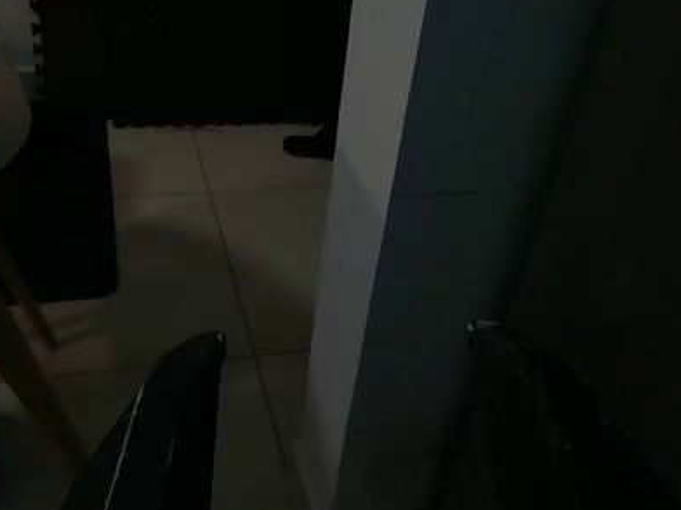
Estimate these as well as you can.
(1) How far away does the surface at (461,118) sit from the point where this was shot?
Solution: ~528 millimeters
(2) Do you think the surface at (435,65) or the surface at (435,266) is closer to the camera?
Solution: The surface at (435,65)
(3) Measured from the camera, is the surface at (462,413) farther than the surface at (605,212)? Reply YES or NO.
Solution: YES
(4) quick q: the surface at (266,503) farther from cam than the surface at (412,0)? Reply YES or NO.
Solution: YES
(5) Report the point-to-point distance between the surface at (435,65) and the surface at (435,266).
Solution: ~185 millimeters
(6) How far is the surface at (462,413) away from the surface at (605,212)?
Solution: ~325 millimeters
